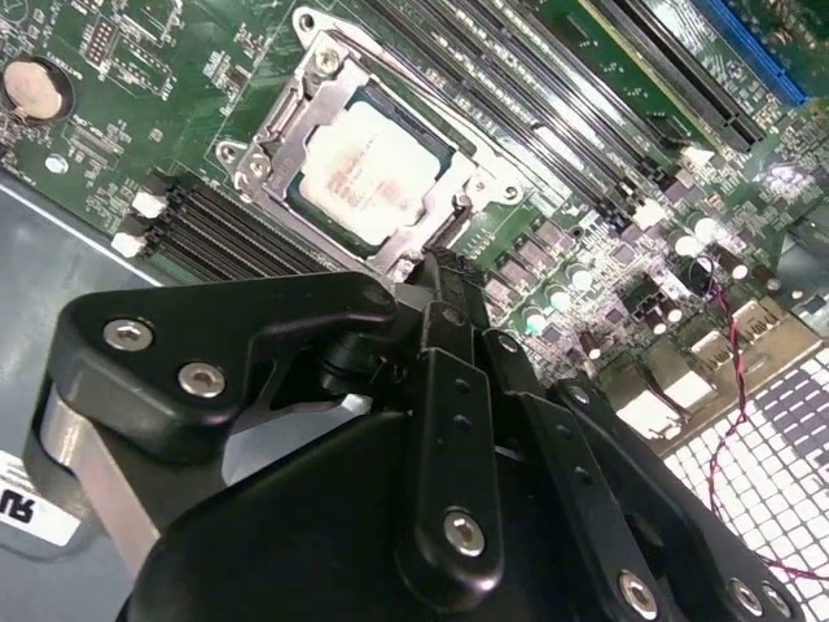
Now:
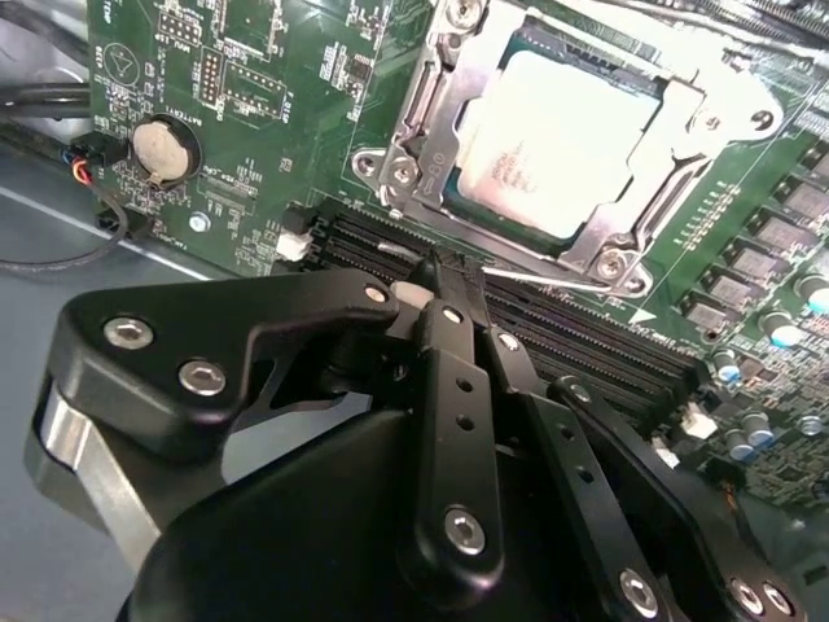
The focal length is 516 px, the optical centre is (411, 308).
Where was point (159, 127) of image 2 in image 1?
[38, 68]
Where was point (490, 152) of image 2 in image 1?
[328, 167]
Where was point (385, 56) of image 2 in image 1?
[261, 73]
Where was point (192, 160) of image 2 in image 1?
[64, 106]
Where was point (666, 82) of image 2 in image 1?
[454, 151]
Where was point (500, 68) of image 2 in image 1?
[345, 108]
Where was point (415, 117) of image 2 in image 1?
[275, 126]
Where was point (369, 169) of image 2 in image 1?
[230, 157]
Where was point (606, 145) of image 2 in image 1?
[411, 184]
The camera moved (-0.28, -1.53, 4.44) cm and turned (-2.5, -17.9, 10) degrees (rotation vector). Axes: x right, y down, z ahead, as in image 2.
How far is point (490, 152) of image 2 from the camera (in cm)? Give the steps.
Same point in image 1: (328, 167)
Lens distortion: small
Corrected for the turn = (328, 167) rotated by (2.5, 17.9, -10) degrees = (464, 146)
Parallax in x = 464 - 490 = -26 px
Pixels from centre = 464 - 411 = 53 px
Depth = (focal length × move right - pixels from centre × move ahead) / parallax = (516 × (-0.28) - 53 × 4.44) / (-26) = (-144.48 - 235.32) / (-26) = -379.8 / (-26) = 14.6 cm
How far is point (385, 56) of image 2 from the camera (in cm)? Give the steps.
Same point in image 1: (261, 73)
Lens distortion: small
Corrected for the turn = (261, 73) rotated by (2.5, 17.9, -10) degrees = (385, 73)
Parallax in y = 73 - 56 = 17 px
Pixels from centre = 73 - 308 = -235 px
Depth = (focal length × move down - pixels from centre × move ahead) / parallax = (516 × (-1.53) - (-235) × 4.44) / 17 = (-789.48 - (-1043.4)) / 17 = 253.92 / 17 = 14.9 cm
